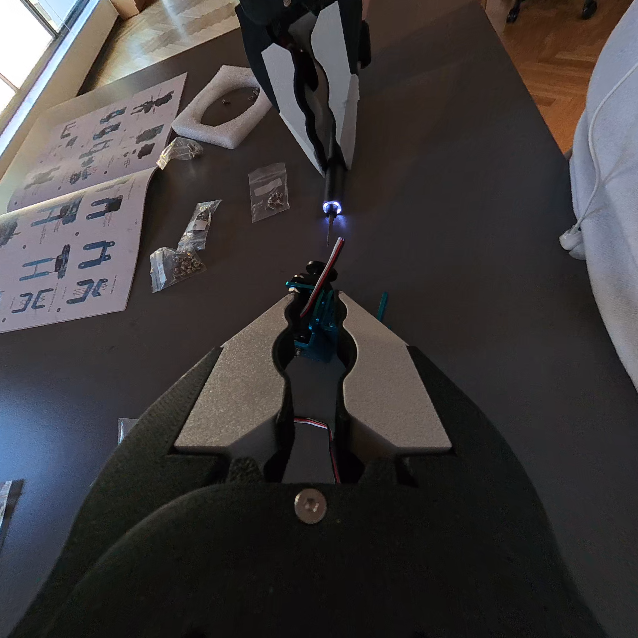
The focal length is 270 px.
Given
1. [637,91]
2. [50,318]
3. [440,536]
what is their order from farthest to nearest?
[50,318] > [637,91] > [440,536]

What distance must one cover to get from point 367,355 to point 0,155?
4227 mm

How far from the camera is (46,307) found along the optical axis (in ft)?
0.97

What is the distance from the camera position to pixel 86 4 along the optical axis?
12.707ft

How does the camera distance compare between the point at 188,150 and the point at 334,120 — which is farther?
the point at 188,150

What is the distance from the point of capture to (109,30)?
391.1 cm

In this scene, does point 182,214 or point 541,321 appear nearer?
point 541,321

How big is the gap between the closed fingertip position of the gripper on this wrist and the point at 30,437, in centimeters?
29.2

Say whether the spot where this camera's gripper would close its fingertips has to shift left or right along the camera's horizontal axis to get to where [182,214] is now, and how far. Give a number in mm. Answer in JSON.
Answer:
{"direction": "left", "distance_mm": 150}

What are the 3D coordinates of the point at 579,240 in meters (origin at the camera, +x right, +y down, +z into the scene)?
(0.159, -0.048, 0.163)

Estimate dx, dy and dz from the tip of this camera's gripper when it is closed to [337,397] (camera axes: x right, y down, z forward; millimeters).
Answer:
(13, 65, 20)

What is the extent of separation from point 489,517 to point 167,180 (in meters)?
0.41

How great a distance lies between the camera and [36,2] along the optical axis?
10.699 ft

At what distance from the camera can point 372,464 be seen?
0.06m

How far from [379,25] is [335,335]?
41.6 centimetres

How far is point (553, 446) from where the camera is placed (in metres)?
0.14

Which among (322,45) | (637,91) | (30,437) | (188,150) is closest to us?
(637,91)

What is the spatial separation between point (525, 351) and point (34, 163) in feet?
2.39

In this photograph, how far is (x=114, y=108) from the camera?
0.45 m

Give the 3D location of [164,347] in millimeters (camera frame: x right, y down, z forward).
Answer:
(-135, 25, 234)

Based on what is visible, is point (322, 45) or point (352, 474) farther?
point (322, 45)

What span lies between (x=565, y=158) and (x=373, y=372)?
245mm

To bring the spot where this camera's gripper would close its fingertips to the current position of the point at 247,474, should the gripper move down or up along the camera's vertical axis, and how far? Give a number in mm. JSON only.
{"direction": "down", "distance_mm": 48}

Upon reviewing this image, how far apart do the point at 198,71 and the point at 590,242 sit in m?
0.55

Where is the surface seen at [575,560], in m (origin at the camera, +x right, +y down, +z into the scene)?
(0.118, 0.111, 0.123)

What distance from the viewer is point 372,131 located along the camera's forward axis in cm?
26.4

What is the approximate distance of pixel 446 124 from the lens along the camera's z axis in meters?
0.24
